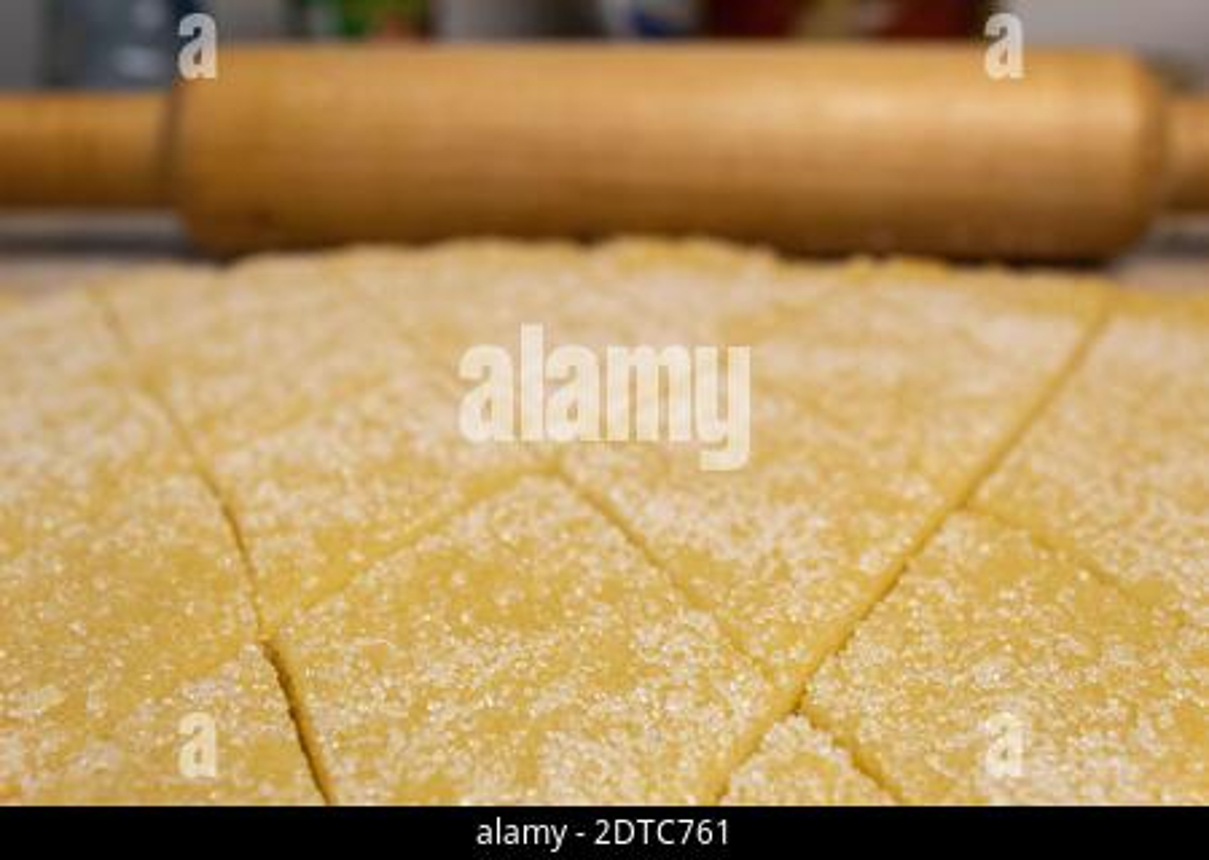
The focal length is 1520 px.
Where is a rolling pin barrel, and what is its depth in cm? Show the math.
Location: (675, 151)
Edge pixels: (184, 143), (1159, 151)
Span in the image = √((1159 - 184)² + (151 - 143)²) = 975 px
Real span ≈ 22.5 cm
Depth = focal length · real span / span in the image = 1520 · 22.5 / 975 = 35.1 cm
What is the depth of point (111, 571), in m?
0.23
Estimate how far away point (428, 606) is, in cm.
22.3
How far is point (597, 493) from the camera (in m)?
0.25
